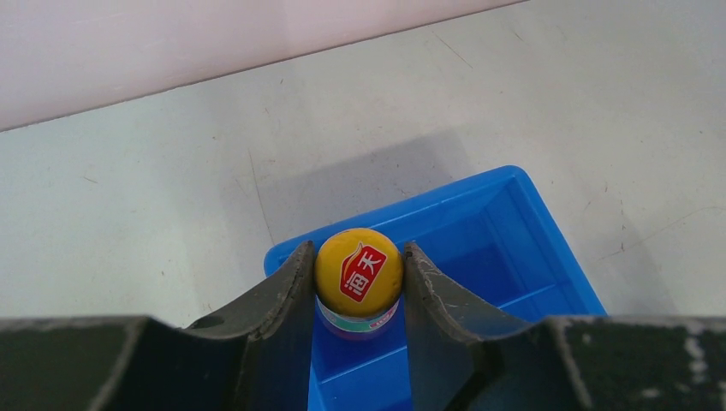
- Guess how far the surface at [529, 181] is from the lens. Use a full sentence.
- The surface at [529, 181] has a depth from the camera of 26.9 cm.
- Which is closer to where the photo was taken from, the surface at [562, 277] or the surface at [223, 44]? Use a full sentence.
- Comparing the surface at [562, 277] and the surface at [223, 44], the smaller distance from the camera belongs to the surface at [562, 277].
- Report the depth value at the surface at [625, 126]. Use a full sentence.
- By my estimate, the surface at [625, 126] is 39.2 cm from the camera.
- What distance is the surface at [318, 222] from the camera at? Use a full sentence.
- The distance between the camera and the surface at [318, 222] comes out to 33.9 cm.
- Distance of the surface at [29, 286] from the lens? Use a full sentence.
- The z-distance from the camera to the surface at [29, 286] is 30.7 cm.
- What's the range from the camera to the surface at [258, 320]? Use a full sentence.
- The estimated depth of the surface at [258, 320] from the camera is 7.3 cm.
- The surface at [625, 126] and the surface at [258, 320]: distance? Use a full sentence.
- The 3D distance between the surface at [625, 126] and the surface at [258, 320] comes to 45.2 cm.
